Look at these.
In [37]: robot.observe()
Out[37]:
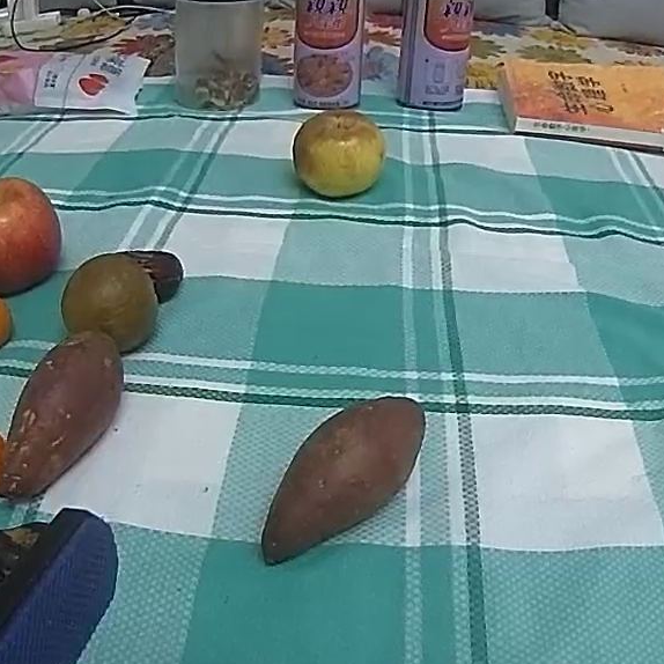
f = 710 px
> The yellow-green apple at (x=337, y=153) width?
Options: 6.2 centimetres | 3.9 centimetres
6.2 centimetres
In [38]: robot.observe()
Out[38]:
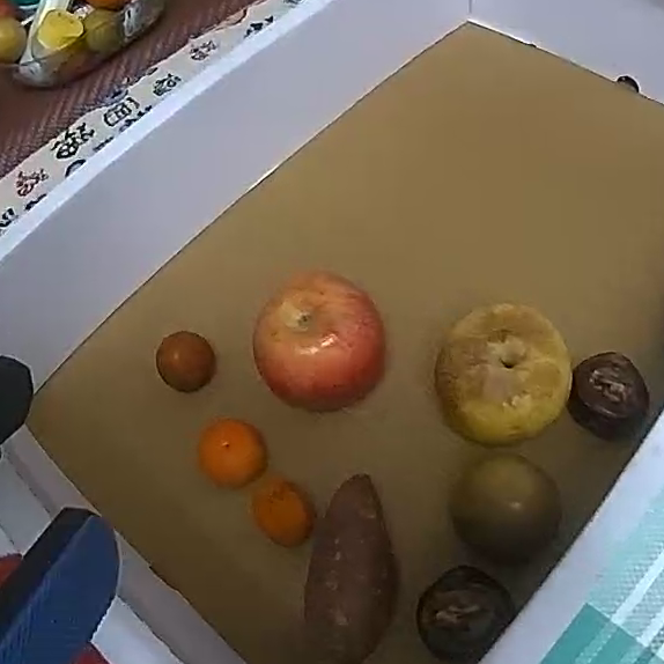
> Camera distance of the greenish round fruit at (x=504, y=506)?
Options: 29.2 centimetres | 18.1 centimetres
29.2 centimetres
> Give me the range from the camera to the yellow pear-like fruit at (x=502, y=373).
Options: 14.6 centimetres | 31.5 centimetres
31.5 centimetres
